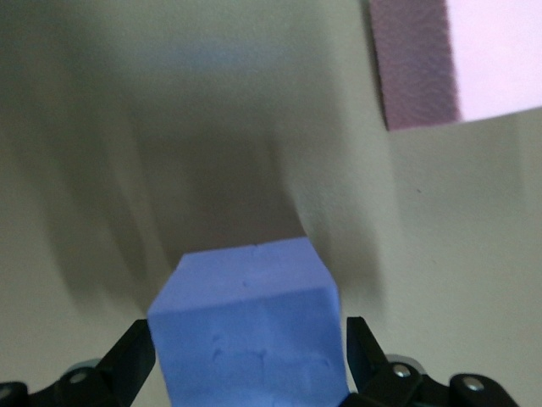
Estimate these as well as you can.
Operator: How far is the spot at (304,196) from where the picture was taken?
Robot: roughly 6.2 inches
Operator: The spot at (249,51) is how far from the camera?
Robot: roughly 5.7 inches
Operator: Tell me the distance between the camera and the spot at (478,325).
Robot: roughly 6.8 inches
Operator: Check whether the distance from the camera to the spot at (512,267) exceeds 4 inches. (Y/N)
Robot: Y
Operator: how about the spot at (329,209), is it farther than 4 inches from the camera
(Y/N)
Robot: Y
